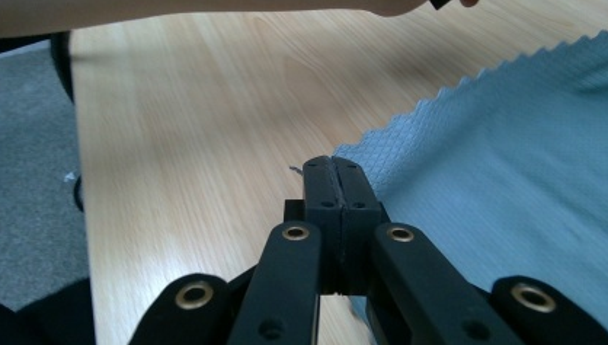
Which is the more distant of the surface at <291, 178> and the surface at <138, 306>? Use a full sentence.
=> As for the surface at <291, 178> and the surface at <138, 306>, the farther away is the surface at <291, 178>.
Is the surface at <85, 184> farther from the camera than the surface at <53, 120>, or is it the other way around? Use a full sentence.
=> Out of the surface at <85, 184> and the surface at <53, 120>, the one further from the camera is the surface at <53, 120>.
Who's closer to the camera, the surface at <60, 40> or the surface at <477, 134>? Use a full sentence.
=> The surface at <60, 40> and the surface at <477, 134> differ in depth, and the closer of them is the surface at <477, 134>.
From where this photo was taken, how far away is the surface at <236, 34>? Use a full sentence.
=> From the viewpoint of this photo, the surface at <236, 34> is 24.1 centimetres away.
